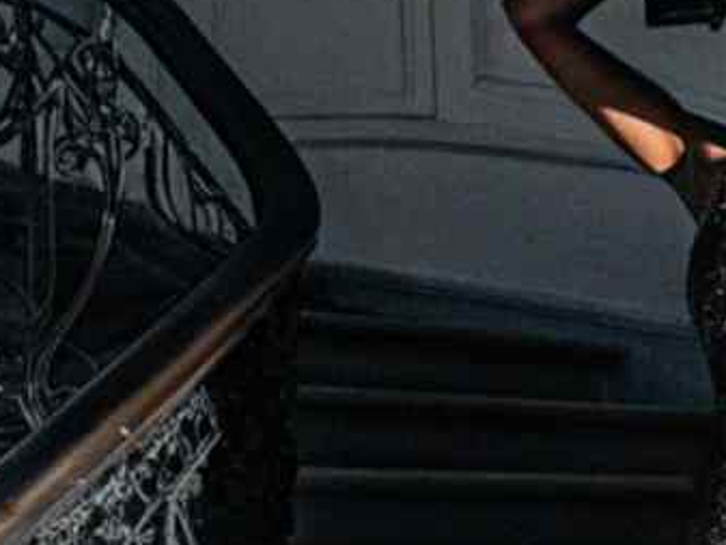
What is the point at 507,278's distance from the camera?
5.44 m

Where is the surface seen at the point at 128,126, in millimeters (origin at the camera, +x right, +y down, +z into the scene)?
(-346, -217, 4571)

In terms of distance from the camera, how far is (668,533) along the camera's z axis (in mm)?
4552

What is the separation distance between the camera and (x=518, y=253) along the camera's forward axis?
17.8 ft

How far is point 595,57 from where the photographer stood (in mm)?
3203

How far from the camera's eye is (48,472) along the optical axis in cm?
226

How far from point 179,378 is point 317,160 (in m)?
2.98

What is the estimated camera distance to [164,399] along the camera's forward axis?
2581 mm

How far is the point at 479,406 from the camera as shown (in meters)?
4.68

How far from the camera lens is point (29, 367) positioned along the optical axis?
12.2ft

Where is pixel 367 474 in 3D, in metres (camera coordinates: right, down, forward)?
(0.00, 0.27, 4.23)

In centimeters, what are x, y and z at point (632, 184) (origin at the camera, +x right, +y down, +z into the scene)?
(44, -15, 534)

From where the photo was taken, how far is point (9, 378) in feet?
12.3
